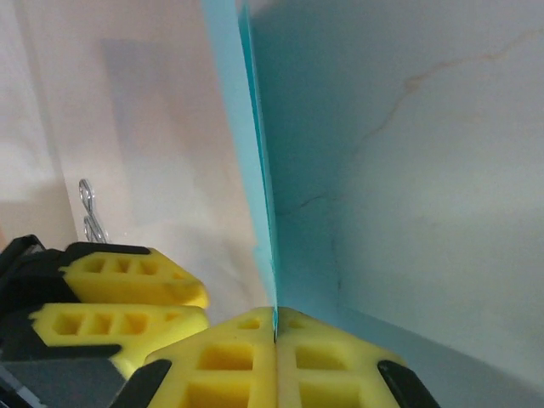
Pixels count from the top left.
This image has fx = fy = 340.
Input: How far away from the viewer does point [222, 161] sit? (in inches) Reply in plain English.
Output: The range from the camera to point [222, 161] is 7.1 in.
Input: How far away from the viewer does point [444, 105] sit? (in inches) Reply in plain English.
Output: The range from the camera to point [444, 105] is 3.4 in.
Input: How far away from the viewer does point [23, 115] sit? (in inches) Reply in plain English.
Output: The range from the camera to point [23, 115] is 24.5 in.
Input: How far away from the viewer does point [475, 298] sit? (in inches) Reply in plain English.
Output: The range from the camera to point [475, 298] is 3.6 in.
